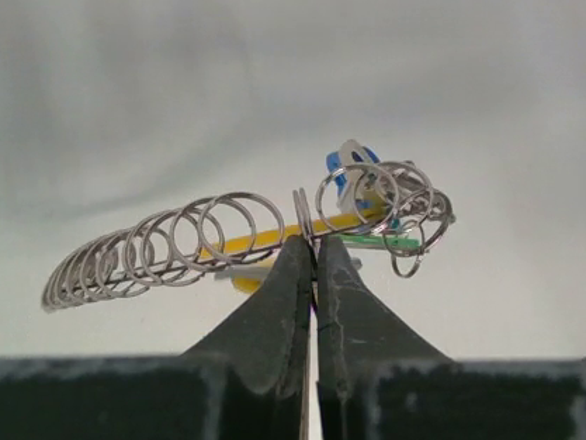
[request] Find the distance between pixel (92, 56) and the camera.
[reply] Around 29.1 cm
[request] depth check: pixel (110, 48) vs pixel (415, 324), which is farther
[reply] Pixel (415, 324)
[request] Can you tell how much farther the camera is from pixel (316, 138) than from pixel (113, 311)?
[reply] Around 5.1 cm
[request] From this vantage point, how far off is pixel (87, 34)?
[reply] Around 29.1 cm
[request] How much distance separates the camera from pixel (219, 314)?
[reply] Around 30.9 cm
